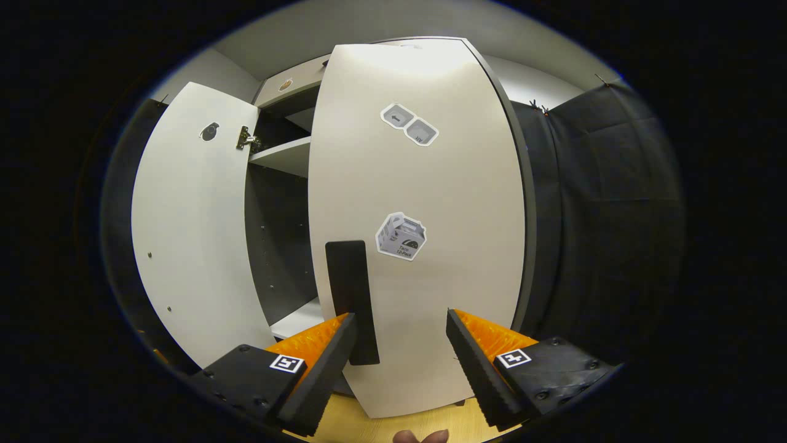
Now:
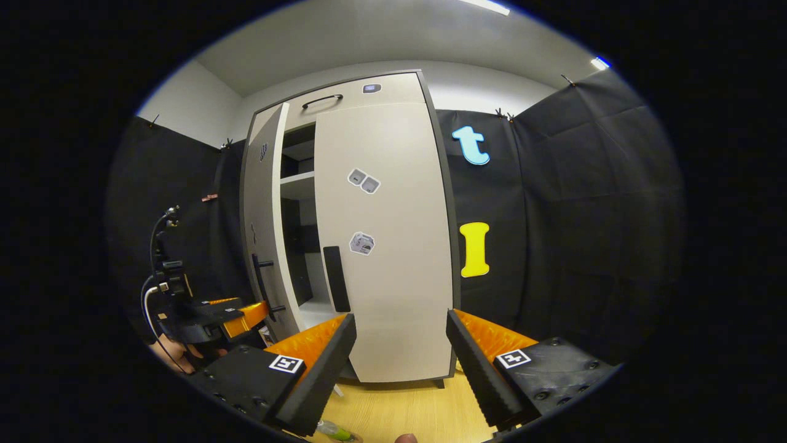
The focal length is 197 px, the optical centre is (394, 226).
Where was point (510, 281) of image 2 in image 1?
[538, 285]
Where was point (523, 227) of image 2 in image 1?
[557, 228]
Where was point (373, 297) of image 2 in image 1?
[407, 317]
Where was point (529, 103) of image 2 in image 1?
[561, 98]
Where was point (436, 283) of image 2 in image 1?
[499, 298]
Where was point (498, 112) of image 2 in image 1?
[532, 103]
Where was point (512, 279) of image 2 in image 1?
[541, 283]
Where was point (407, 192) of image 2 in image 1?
[471, 162]
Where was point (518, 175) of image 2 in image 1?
[554, 171]
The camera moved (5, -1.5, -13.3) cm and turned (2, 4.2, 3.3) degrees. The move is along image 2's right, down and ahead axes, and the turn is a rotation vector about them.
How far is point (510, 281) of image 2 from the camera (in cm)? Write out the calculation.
Match in image 1: (538, 285)
Lens distortion: too large to triangulate
Estimated depth ≈ 96.9 cm
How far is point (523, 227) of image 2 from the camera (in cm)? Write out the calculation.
Match in image 1: (557, 228)
Lens distortion: too large to triangulate
Estimated depth ≈ 96.0 cm
